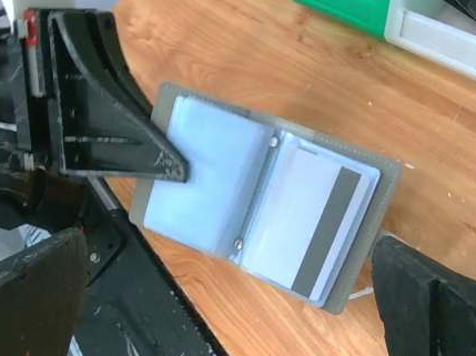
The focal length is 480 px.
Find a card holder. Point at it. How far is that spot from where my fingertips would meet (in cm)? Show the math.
Where the fingertips would meet: at (228, 241), depth ~ 14.9 cm
Card holder: at (280, 203), depth ~ 29.3 cm
Forward = object depth - fingertip depth = 29.3 - 14.9 = 14.4 cm
Right of the fingertips ~ 2.6 cm
Down from the fingertips ~ -0.6 cm
Total distance = sqrt(forward**2 + right**2 + down**2) = sqrt(14.4**2 + 2.6**2 + (-0.6)**2) = 14.6 cm
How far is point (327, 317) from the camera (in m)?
0.360
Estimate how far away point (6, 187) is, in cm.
44.0
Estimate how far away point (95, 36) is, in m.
0.300
